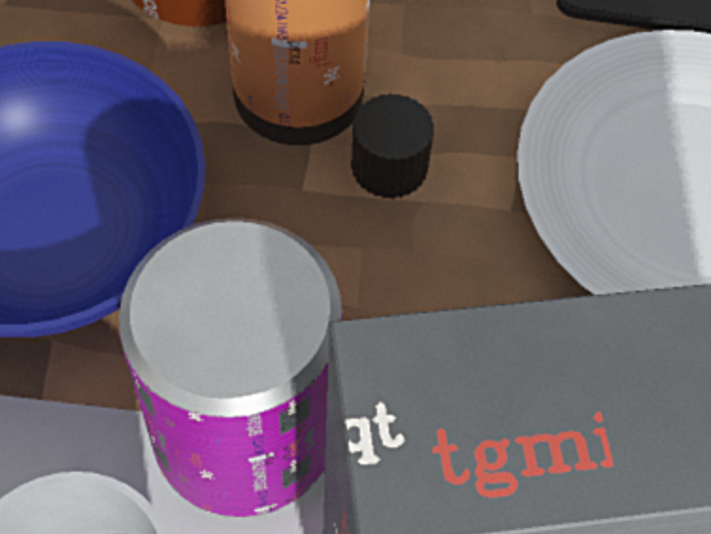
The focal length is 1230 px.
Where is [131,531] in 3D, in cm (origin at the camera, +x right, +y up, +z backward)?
(-7.7, -9.0, -43.0)

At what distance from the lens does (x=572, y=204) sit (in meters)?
0.55

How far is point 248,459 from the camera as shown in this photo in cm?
43.2

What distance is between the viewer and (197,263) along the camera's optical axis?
419mm

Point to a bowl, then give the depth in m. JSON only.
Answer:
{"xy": [25, 187], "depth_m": 0.556}

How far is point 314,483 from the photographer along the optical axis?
1.615ft

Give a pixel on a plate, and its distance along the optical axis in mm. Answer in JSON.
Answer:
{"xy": [696, 166], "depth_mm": 574}

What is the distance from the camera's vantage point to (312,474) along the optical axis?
1.575 feet

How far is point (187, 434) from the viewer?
418mm

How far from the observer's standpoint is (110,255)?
54.0 centimetres

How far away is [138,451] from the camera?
503mm
